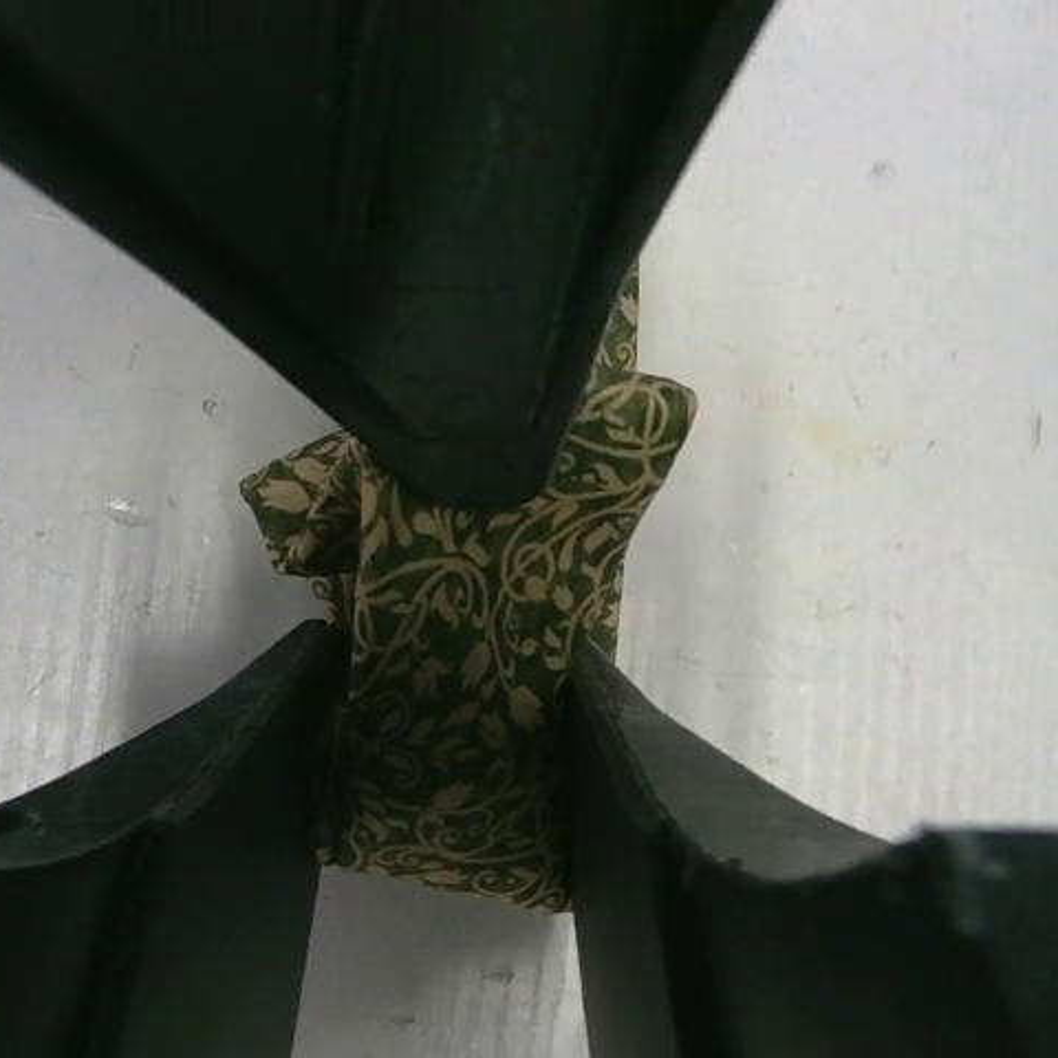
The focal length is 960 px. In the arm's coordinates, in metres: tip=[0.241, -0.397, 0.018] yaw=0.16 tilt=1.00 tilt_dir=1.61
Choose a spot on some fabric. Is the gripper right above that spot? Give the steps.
Fabric: pixel (466, 594)
Spot straight below the gripper: (444, 649)
Offset right in the picture ≈ -0.004 m
Offset up in the picture ≈ 0.007 m
Picture right, in the arm's axes = (cos(yaw), sin(yaw)) = (cos(0.16), sin(0.16)) = (0.987, 0.159)
Picture up, in the arm's axes = (-sin(yaw), cos(yaw)) = (-0.159, 0.987)
Move = offset right × picture right + offset up × picture up = -0.004 × (0.987, 0.159) + 0.007 × (-0.159, 0.987) = (-0.005, 0.006) m
Goal = tip + move = (0.241, -0.397) + (-0.005, 0.006) = (0.236, -0.391) m
Distance to move = √((-0.005)² + 0.006²) = 0.008 m
Lined up (within 0.02 m)? 0.008 < 0.02, so yes
